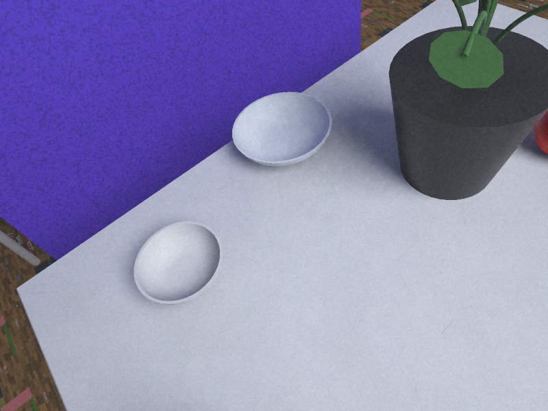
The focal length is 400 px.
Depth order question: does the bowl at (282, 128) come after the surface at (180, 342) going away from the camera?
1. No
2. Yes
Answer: 2
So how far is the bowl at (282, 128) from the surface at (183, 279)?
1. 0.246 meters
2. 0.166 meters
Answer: 1
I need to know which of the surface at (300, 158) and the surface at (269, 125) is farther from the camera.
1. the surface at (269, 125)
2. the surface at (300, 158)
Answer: 1
